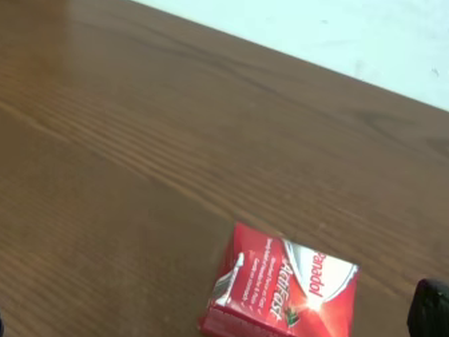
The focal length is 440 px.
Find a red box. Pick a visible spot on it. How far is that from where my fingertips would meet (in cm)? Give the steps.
Where the fingertips would meet: at (190, 305), depth: about 9.5 cm
Red box: at (281, 302), depth: about 24.9 cm
Ahead = object depth - fingertip depth = 24.9 - 9.5 = 15.4 cm
Right of the fingertips: about 5.0 cm
Down from the fingertips: about 5.3 cm
Straight-line distance = sqrt(ahead^2 + right^2 + down^2) = sqrt(15.4^2 + 5.0^2 + 5.3^2) = 17.0 cm
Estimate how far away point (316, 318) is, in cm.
24.5
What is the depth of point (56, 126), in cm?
40.3
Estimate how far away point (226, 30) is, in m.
0.634
